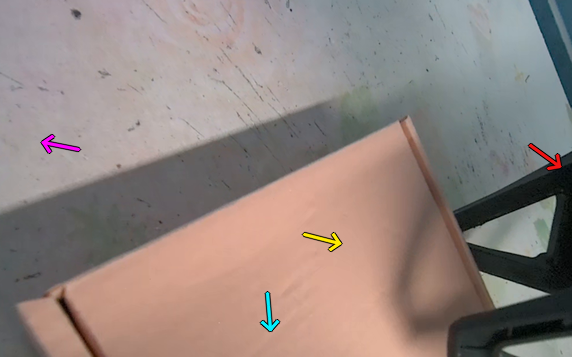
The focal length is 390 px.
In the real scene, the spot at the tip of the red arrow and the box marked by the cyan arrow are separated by 14.9 centimeters, point to point.
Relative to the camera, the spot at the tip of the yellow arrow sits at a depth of 12.8 centimeters.
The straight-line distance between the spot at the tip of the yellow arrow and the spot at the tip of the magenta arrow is 9.8 centimeters.
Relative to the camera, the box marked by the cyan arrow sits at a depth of 10.3 centimeters.
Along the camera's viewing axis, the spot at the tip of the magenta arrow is 13.0 centimeters out.
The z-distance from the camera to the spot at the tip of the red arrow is 17.2 centimeters.
